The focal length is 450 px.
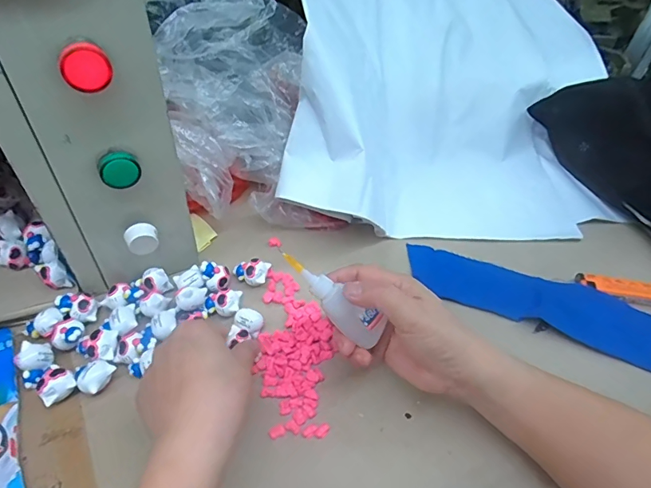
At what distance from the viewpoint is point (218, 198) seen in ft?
1.455

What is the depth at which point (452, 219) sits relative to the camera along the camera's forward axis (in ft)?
1.679

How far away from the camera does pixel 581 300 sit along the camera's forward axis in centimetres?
44.1

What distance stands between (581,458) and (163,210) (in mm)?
383

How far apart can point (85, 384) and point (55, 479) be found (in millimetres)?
64

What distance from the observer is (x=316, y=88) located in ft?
1.481

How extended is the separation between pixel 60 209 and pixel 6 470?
18.7cm

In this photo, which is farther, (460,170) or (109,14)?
(460,170)

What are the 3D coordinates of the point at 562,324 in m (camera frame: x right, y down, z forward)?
(0.221, 0.075, 0.419)

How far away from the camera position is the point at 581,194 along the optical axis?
22.35 inches

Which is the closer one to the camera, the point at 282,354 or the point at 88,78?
the point at 88,78

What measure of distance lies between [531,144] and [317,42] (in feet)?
1.100

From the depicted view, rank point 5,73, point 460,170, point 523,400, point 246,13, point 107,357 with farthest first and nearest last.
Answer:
point 460,170 → point 246,13 → point 107,357 → point 523,400 → point 5,73

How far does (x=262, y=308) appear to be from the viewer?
16.35 inches

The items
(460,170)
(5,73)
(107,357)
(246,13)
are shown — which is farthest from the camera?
(460,170)

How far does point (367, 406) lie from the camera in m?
0.361

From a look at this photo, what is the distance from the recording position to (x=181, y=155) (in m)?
0.421

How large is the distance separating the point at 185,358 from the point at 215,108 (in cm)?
26.3

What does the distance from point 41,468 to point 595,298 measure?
0.498 m

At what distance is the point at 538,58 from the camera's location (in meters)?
0.635

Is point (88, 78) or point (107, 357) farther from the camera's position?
point (107, 357)

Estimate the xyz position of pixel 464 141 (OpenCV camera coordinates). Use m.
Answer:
(0.177, -0.131, 0.572)

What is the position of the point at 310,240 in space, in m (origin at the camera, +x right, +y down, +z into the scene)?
(-0.017, -0.004, 0.492)
